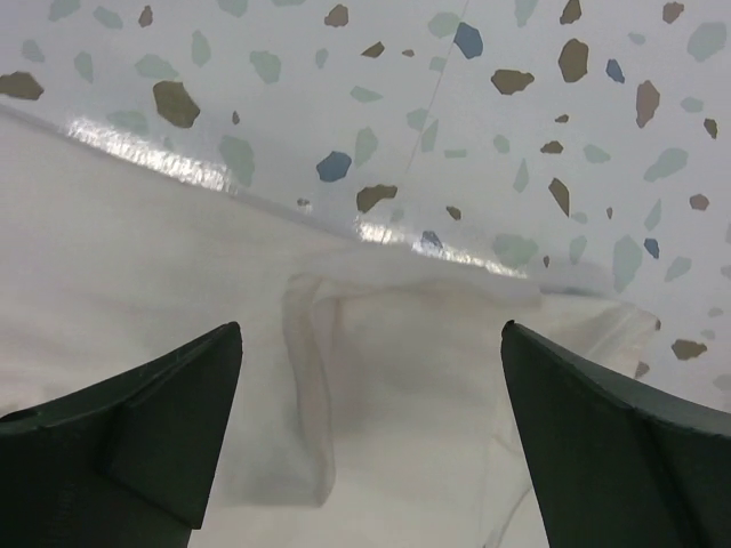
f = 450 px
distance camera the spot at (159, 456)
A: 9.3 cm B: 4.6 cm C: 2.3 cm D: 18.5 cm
A

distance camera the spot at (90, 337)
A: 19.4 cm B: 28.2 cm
A

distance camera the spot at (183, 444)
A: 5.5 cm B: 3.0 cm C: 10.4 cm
C

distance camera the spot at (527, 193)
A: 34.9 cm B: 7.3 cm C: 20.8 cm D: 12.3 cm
C

